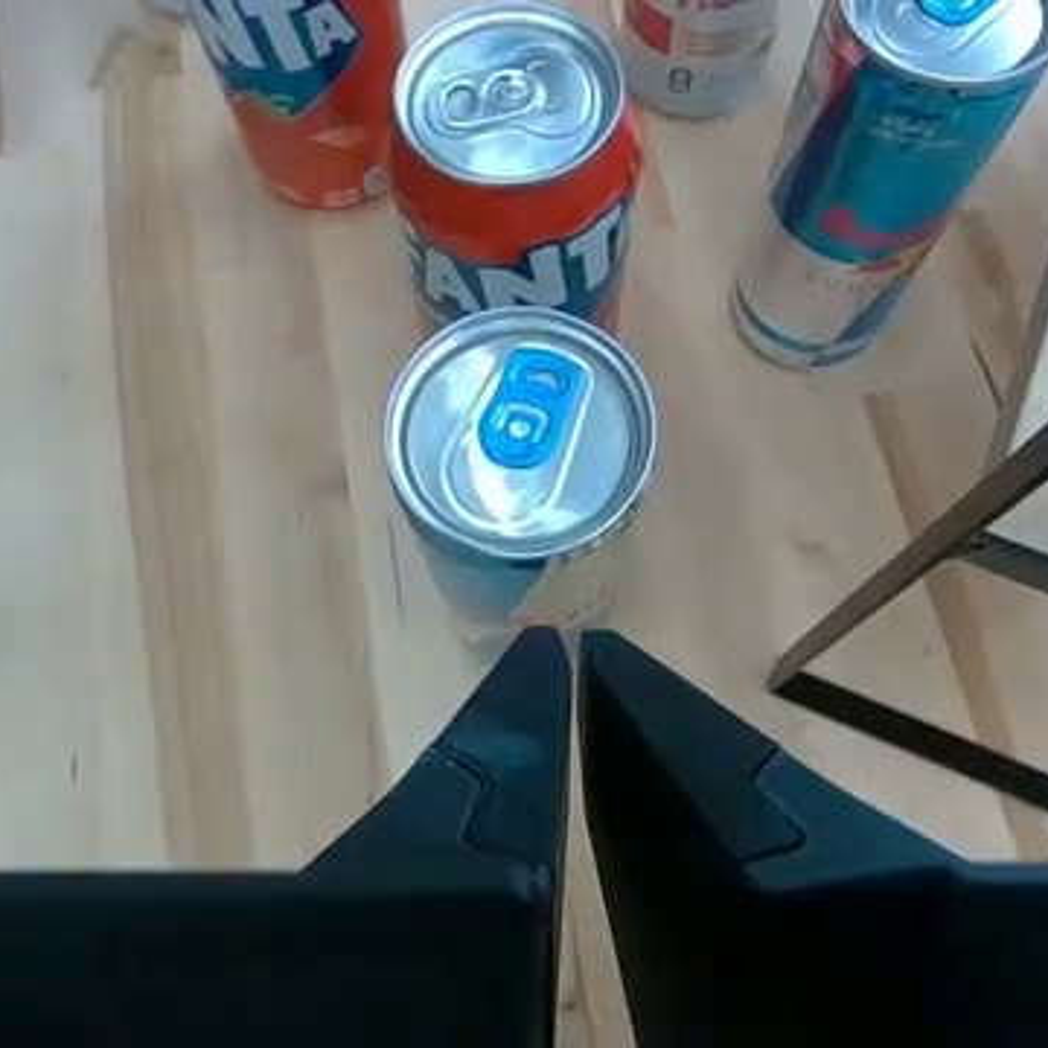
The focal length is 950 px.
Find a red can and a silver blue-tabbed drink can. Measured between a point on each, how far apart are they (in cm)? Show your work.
Red can: pixel (513, 144), depth ≈ 21.6 cm
Silver blue-tabbed drink can: pixel (921, 71), depth ≈ 20.5 cm
Offset in the image plane ≈ 9.0 cm
Depth offset = 21.6 − 20.5 = 1.1 cm
Total distance = √(offset in the image plane² + depth offset²) = √(9.0² + 1.1²) = 9.1 cm
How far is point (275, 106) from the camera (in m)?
0.301
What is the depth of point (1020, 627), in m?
0.294
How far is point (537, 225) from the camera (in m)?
0.224
